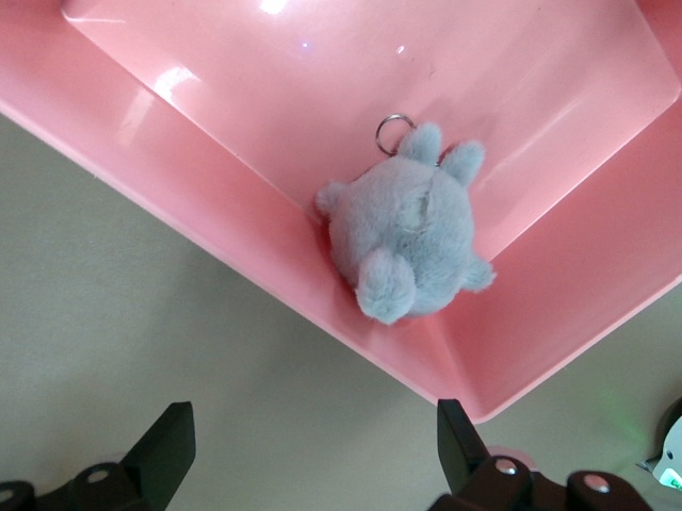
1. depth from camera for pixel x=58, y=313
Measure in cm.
Approx. 29.0 centimetres.
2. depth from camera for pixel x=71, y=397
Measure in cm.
Approx. 32.7 centimetres.
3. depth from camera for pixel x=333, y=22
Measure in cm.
Approx. 22.2 centimetres.
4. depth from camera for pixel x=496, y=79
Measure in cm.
Approx. 24.5 centimetres.
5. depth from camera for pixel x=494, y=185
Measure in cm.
Approx. 27.9 centimetres.
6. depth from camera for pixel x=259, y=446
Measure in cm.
Approx. 37.6 centimetres.
